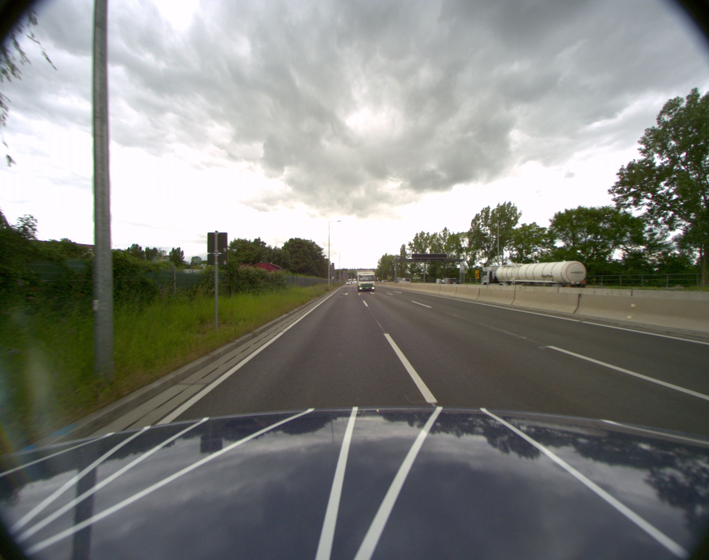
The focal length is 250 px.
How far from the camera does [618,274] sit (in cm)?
3092

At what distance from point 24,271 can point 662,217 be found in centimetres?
4332

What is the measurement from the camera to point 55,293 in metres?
6.41

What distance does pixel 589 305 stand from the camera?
28.2 ft

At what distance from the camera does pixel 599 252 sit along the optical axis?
31823 millimetres

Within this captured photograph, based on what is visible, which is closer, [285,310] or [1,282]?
[1,282]

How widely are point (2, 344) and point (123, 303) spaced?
198 inches

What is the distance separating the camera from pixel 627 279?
29901mm

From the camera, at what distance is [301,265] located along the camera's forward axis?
6433cm

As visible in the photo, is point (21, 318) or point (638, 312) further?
point (638, 312)

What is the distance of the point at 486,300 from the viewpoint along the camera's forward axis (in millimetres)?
14900

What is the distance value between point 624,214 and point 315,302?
1585 inches

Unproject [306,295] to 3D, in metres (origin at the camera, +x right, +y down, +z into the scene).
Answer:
(-4.37, 1.09, 21.91)

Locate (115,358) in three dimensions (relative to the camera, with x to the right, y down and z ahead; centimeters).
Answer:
(-334, 105, 347)

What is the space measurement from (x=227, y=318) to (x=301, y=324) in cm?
297

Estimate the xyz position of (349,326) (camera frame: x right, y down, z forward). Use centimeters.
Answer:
(-21, 160, 919)

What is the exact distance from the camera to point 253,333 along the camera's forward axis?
7626 millimetres

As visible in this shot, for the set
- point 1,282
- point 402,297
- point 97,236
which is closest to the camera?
point 97,236

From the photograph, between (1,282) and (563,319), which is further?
(563,319)

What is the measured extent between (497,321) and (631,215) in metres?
39.4

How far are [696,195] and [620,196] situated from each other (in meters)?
5.20

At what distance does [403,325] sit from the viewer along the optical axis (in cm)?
873

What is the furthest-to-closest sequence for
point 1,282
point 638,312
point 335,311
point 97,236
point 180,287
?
1. point 335,311
2. point 180,287
3. point 638,312
4. point 1,282
5. point 97,236
